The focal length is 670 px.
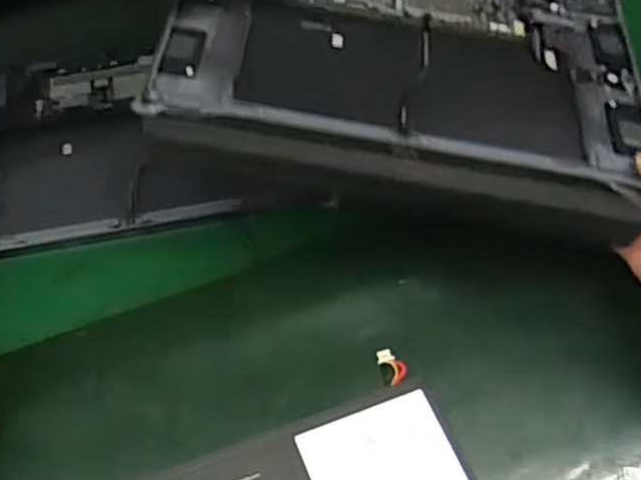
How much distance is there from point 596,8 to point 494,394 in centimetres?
23.7

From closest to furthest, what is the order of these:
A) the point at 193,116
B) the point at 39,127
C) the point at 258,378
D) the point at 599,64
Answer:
the point at 193,116 → the point at 258,378 → the point at 599,64 → the point at 39,127

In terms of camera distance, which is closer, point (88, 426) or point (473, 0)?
point (88, 426)

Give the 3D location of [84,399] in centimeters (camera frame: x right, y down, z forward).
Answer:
(-12.8, 8.6, 34.6)

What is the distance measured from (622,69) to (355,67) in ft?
0.476

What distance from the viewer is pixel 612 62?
0.399 m

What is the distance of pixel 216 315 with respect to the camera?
378 mm

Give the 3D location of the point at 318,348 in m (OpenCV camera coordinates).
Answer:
(-0.002, 0.061, 0.373)

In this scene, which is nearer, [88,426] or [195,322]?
[88,426]

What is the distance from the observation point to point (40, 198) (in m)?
0.428

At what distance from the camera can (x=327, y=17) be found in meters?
0.388

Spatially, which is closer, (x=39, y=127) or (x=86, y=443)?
(x=86, y=443)

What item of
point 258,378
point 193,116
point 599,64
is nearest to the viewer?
point 193,116

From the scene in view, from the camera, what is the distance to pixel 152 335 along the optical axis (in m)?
0.369

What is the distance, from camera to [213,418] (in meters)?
0.345

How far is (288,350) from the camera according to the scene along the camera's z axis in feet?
1.214

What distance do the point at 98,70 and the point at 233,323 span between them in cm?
23.0

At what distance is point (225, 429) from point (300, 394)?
0.044 meters

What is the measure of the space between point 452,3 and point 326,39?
8.3cm

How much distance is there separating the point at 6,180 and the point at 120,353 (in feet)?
0.519

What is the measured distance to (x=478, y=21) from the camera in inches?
16.05

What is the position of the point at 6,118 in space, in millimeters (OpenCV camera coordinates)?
(-219, -85, 457)

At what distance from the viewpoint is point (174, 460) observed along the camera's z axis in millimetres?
331
